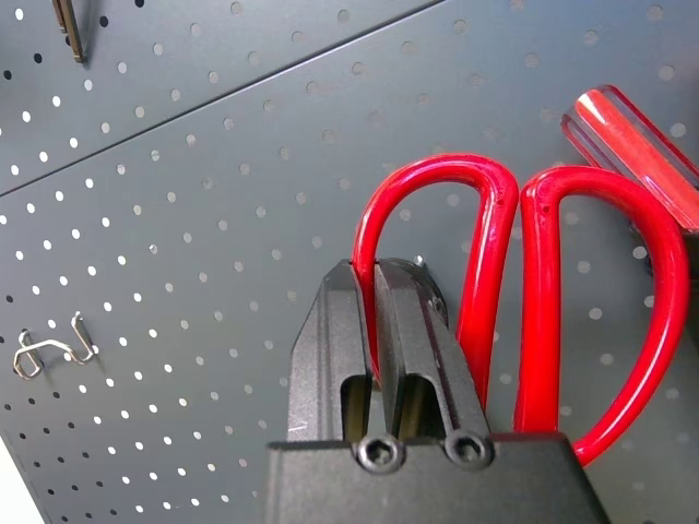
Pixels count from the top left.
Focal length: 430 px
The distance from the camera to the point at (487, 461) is 0.062 m.
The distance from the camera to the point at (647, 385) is 0.123 m.
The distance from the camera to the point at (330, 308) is 0.102 m.
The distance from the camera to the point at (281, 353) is 0.284 m.
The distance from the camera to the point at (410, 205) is 0.238 m.
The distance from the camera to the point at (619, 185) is 0.126 m.
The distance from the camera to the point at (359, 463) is 0.061 m.
